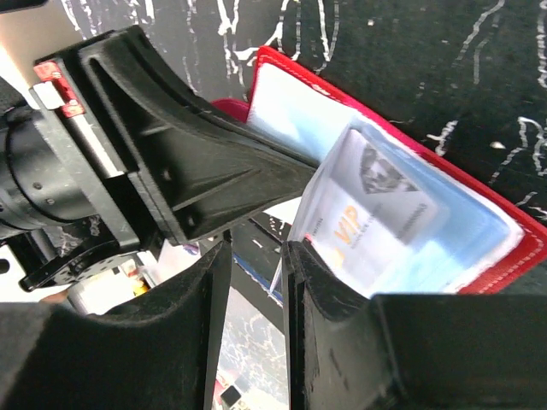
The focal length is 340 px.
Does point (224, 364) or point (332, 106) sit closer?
point (332, 106)

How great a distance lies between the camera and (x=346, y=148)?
0.161 metres

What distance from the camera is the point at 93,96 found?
0.130 metres

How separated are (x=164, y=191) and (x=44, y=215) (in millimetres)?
64

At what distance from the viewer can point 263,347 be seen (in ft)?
1.355

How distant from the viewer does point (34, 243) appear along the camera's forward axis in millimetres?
270

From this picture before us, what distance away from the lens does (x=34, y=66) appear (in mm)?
122

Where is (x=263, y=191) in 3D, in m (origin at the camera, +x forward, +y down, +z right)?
(0.181, -0.009, -0.006)

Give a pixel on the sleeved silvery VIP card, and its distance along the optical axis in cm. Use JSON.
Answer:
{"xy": [380, 213], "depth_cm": 15.7}

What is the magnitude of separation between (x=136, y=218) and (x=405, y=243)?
5.02 inches

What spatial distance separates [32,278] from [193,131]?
212 millimetres

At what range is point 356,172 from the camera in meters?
0.160

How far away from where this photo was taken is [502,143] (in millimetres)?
120

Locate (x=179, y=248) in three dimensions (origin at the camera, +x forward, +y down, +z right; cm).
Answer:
(47.4, 5.7, -13.4)

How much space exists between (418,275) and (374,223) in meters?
0.031

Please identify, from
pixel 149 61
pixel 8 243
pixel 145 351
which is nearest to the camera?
pixel 145 351

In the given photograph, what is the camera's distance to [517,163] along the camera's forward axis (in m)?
0.120

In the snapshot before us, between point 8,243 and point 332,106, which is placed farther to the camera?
point 8,243
